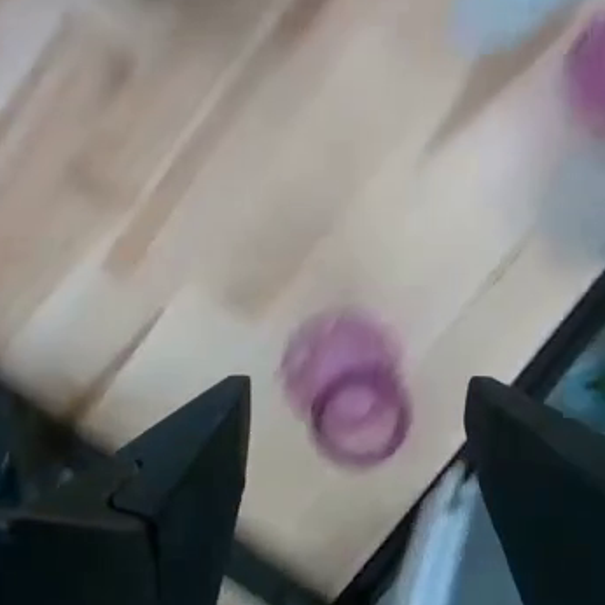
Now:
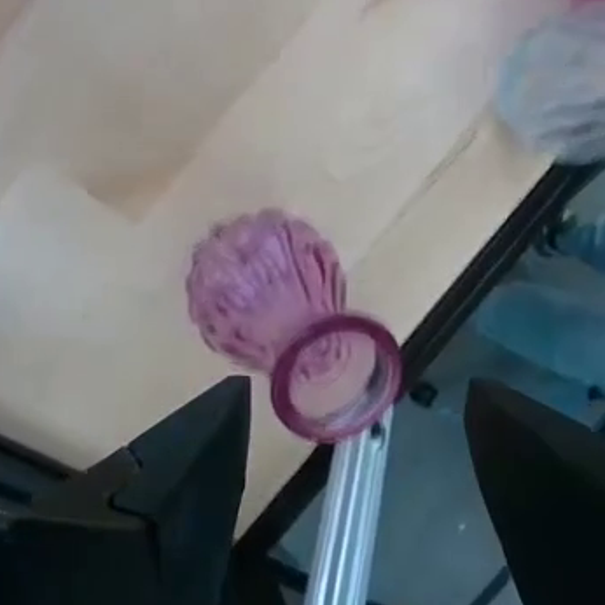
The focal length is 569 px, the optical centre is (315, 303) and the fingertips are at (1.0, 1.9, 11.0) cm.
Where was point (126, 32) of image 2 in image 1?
[254, 191]
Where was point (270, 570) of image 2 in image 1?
out of view
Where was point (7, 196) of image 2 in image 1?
[171, 305]
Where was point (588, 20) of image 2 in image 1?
out of view
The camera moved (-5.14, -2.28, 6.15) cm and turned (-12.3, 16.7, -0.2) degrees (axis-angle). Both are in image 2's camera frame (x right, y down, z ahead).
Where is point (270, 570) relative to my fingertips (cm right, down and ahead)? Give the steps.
Match in image 1: out of view, so can't triangulate
Estimated depth ≈ 28.6 cm
Right of the camera ≈ -2.3 cm
Down from the camera ≈ 13.6 cm
Offset = (right, down, depth) − fingertips = (-2.3, 13.6, 28.6) − (1.0, 1.9, 11.0) = (-3.3, 11.7, 17.6) cm
Between the fingers? no
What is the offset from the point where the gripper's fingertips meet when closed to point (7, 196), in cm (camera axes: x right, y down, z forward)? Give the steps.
Match in image 1: (171, 305)
Lens distortion: small
With the camera's turn undone = (171, 305) rotated by (12.3, -16.7, 0.2) degrees = (-32, 171)
Shift in x = -32 − 7 = -39 px
Pixels from centre = -32 − 315 = -347 px
Depth = (focal length × move right − pixels from centre × move ahead) / shift = (569 × (-5.14) − (-347) × 6.15) / (-39) = (-2924.66 − (-2134.05)) / (-39) = -790.61 / (-39) = 20.3 cm
Right of the camera = (x − centre x) × depth / focal length = (7 − 315) × 20.3 / 569 = -11.0 cm
Down from the camera = (y − centre y) × depth / focal length = (196 − 303) × 20.3 / 569 = -3.8 cm
Offset = (right, down, depth) − fingertips = (-11.0, -3.8, 20.3) − (1.0, 1.9, 11.0) = (-12.0, -5.7, 9.3) cm
Between the fingers? no
